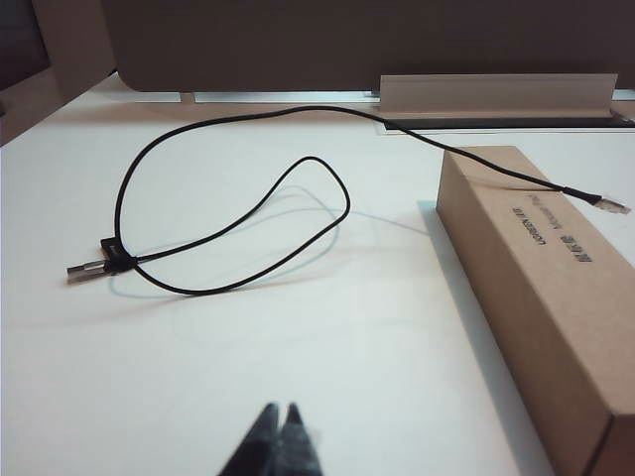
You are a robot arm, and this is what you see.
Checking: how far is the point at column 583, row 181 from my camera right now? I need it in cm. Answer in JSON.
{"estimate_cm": 51}
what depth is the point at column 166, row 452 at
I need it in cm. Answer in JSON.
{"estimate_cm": 24}
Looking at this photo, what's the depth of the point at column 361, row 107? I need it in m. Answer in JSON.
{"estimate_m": 0.74}
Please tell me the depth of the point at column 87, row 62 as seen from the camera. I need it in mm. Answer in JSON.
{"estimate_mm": 1338}
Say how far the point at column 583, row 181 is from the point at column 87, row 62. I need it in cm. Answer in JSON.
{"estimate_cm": 137}
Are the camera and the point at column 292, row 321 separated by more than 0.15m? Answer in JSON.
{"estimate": true}
